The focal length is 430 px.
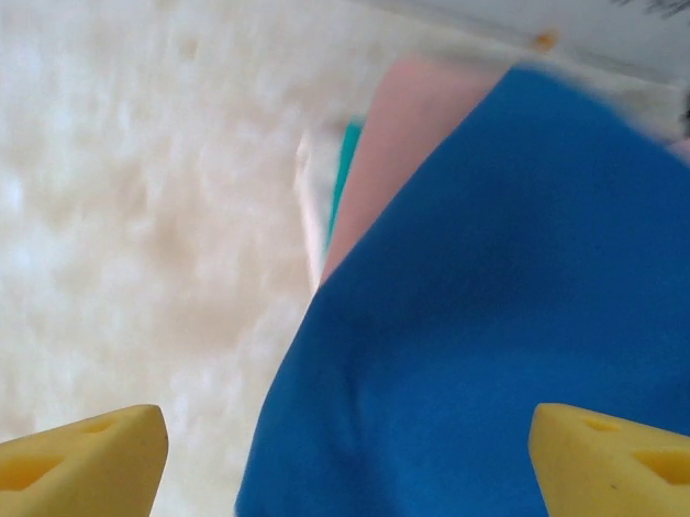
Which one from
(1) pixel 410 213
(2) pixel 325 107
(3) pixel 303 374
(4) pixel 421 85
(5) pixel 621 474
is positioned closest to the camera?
(5) pixel 621 474

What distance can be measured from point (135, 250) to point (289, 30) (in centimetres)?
18.9

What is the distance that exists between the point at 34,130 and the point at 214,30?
13.7cm

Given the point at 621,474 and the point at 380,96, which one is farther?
the point at 380,96

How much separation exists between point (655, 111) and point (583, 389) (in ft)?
0.900

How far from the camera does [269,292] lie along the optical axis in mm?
271

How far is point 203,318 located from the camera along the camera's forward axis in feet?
0.864

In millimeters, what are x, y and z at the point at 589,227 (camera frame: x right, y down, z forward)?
(108, -14, 189)

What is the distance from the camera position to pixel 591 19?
0.322m

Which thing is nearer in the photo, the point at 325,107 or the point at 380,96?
the point at 380,96

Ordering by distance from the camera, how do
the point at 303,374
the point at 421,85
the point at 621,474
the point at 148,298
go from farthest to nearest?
the point at 148,298 > the point at 421,85 > the point at 303,374 > the point at 621,474

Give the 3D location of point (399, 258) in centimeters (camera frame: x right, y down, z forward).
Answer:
(2.2, 0.0, 17.9)

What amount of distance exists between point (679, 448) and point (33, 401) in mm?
295

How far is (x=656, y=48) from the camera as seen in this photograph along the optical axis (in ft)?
1.094

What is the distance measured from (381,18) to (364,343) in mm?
262

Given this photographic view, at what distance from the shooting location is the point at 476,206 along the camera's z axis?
186mm

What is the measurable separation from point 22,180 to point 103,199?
51 mm

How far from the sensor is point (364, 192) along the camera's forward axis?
0.207 m

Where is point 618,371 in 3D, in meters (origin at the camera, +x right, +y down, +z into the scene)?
(0.115, 0.047, 0.179)

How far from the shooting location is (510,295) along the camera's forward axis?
0.181 meters

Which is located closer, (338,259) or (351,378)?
(351,378)

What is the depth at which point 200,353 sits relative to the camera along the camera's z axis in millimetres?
259

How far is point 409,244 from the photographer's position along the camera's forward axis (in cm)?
18.0
